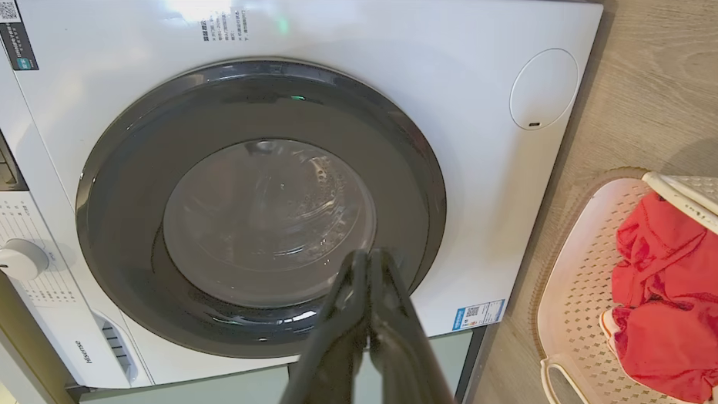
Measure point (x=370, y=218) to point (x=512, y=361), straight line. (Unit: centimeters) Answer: 51.6
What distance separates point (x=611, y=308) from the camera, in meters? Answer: 0.502
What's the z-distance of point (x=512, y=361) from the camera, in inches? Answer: 32.3
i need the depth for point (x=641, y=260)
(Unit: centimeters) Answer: 42.1
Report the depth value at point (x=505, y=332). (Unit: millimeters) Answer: 838
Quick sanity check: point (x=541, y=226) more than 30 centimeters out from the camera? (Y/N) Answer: Y
